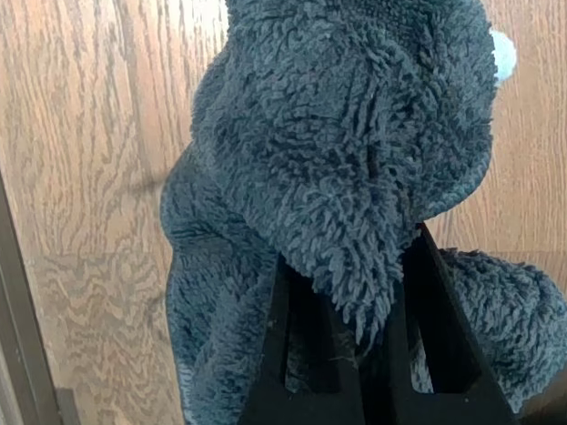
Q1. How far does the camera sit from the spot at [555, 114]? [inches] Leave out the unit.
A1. 18.6

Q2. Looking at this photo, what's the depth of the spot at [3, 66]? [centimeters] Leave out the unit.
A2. 48.2

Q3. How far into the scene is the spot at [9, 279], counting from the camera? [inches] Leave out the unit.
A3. 21.0

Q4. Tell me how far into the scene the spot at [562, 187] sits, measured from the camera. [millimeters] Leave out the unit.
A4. 495

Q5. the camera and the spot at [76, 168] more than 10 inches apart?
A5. yes

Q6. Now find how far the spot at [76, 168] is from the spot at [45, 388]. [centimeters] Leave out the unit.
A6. 23.8

